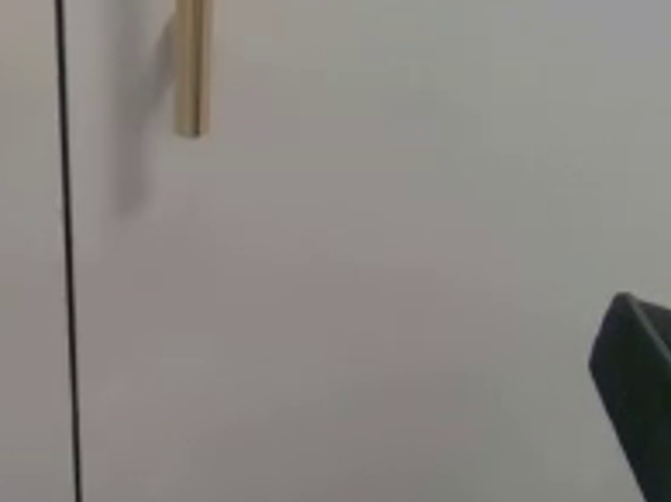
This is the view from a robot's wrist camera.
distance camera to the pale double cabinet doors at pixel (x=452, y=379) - 45.2 centimetres
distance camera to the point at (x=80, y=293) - 38.5 centimetres
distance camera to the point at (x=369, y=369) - 43.8 centimetres
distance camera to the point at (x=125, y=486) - 45.0 centimetres
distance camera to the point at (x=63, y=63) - 33.6 centimetres
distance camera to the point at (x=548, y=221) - 41.3 centimetres
